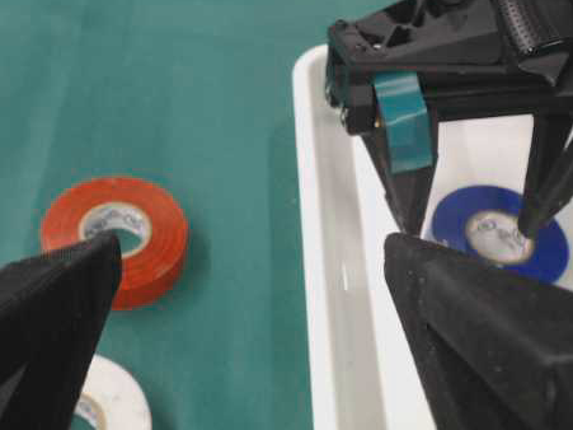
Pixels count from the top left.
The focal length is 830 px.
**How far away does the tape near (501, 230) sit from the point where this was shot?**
449 millimeters

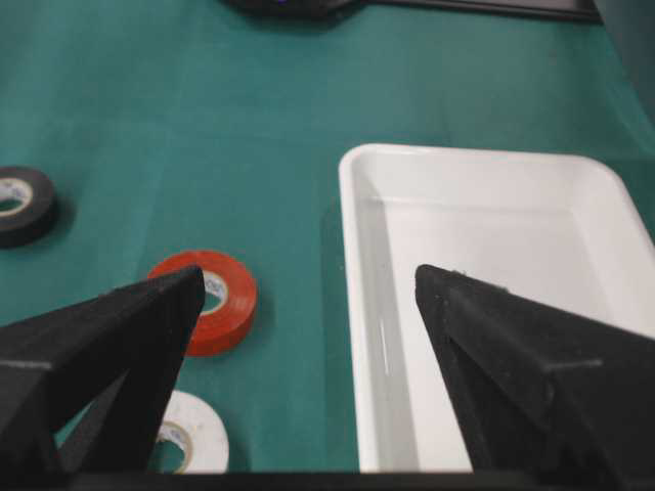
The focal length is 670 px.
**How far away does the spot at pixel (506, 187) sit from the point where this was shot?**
525 millimeters

